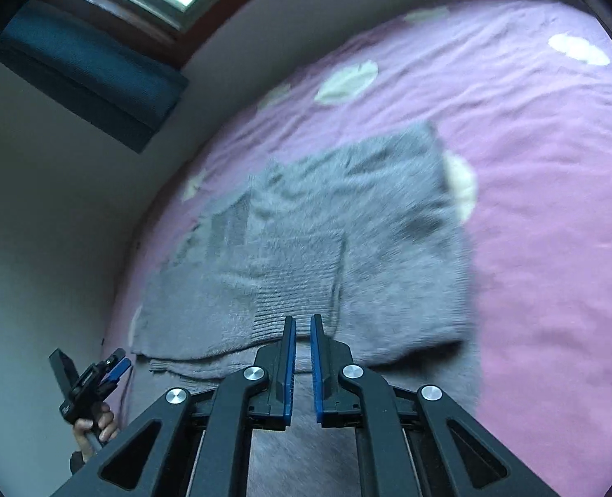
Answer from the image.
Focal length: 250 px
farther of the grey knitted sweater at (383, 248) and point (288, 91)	Point (288, 91).
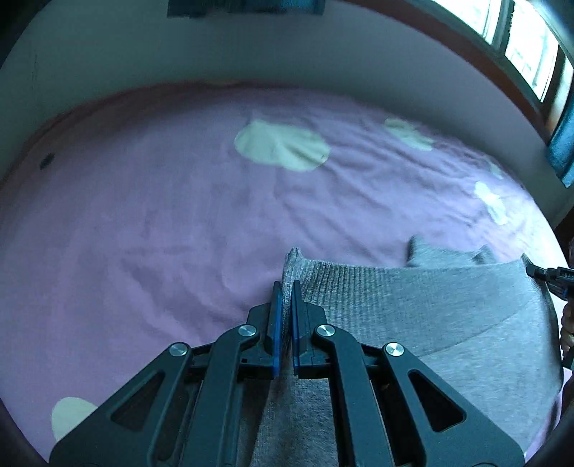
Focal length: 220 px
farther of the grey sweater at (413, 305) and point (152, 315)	The grey sweater at (413, 305).
